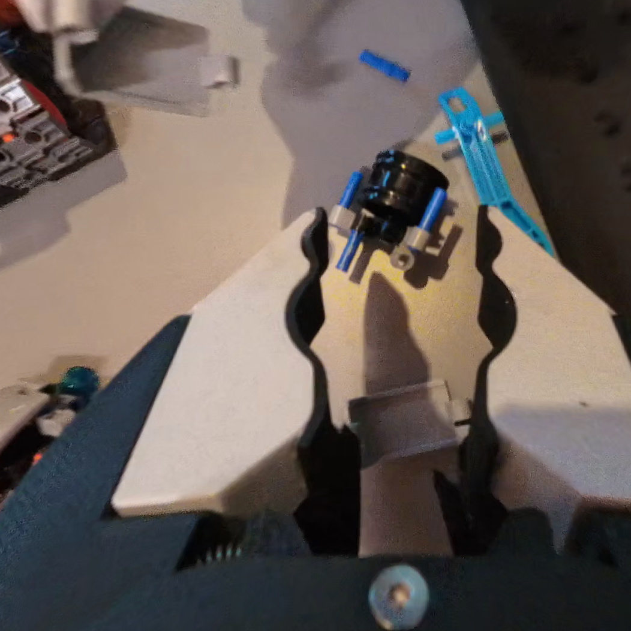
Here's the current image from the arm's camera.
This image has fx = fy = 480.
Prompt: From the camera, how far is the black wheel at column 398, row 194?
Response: 16.5 centimetres.

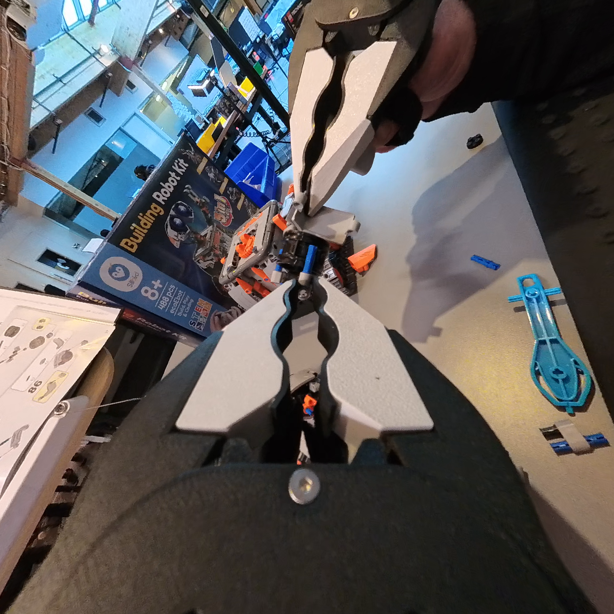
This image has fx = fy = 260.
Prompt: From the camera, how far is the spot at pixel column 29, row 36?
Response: 287.4 centimetres.

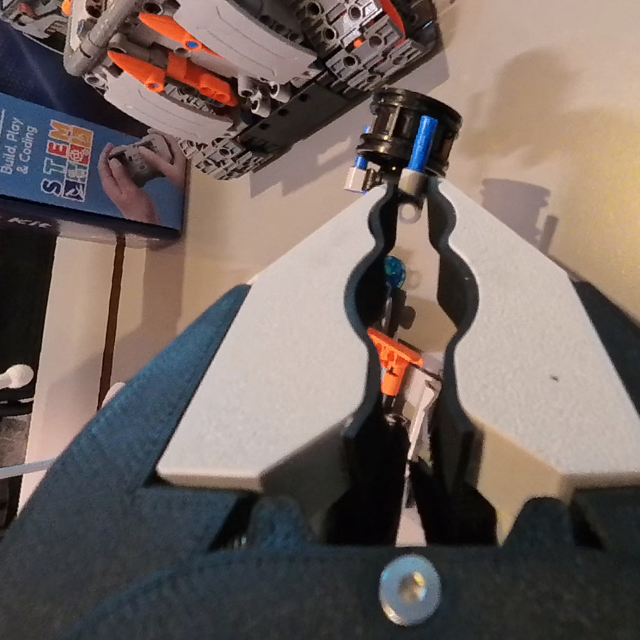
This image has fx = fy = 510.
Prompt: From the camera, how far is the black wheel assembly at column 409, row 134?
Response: 14.1 centimetres.

